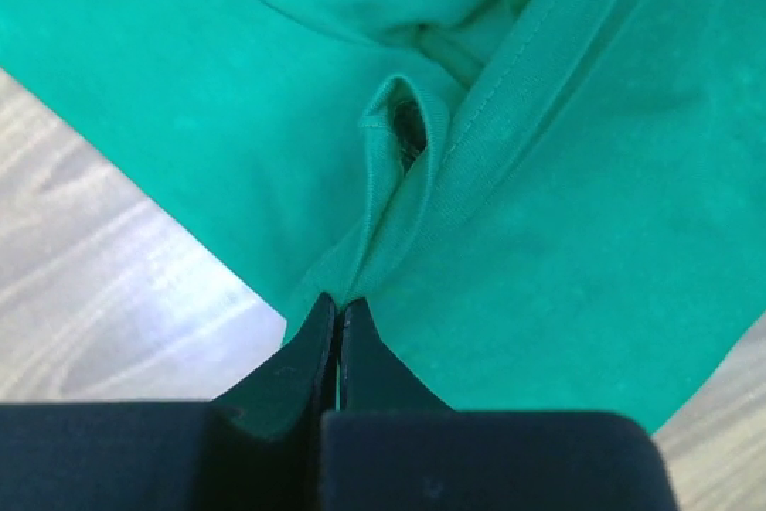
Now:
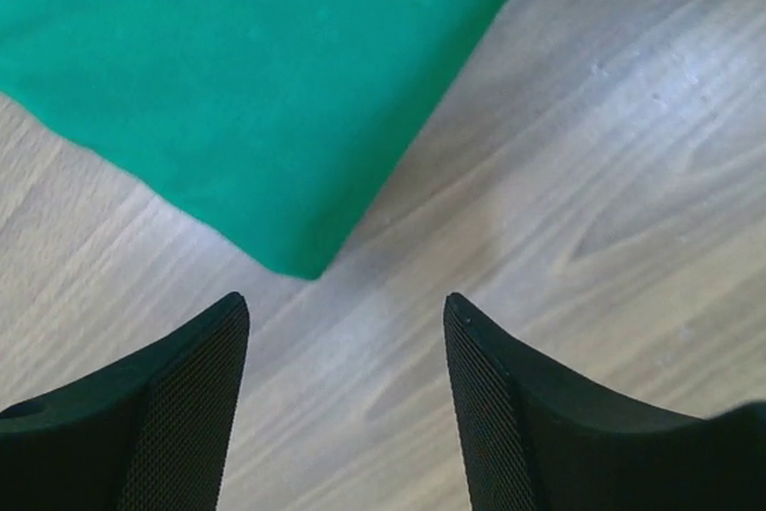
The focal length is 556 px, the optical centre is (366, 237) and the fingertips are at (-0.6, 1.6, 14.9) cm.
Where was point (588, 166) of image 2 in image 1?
[733, 460]
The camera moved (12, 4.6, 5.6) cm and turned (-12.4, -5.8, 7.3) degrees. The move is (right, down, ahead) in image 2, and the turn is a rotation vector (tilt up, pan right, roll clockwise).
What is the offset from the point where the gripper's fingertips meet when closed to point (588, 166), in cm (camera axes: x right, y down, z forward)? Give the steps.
Match in image 1: (733, 460)
Lens distortion: small
With the camera's turn undone = (733, 460) rotated by (12.4, 5.8, -7.3) degrees = (816, 289)
Shift in x = 816 - 588 = 228 px
Pixels from centre = 816 - 366 = 450 px
Depth = (focal length × move right - pixels from centre × move ahead) / shift = (556 × 12 - 450 × 5.6) / 228 = (6672 - 2520) / 228 = 4152 / 228 = 18.2 cm
Right of the camera = (x - centre x) × depth / focal length = (588 - 366) × 18.2 / 556 = 7.3 cm
Down from the camera = (y - centre y) × depth / focal length = (166 - 237) × 18.2 / 556 = -2.3 cm
Offset = (right, down, depth) - fingertips = (7.3, -2.3, 18.2) - (-0.6, 1.6, 14.9) = (7.9, -3.9, 3.3) cm
Between the fingers? no
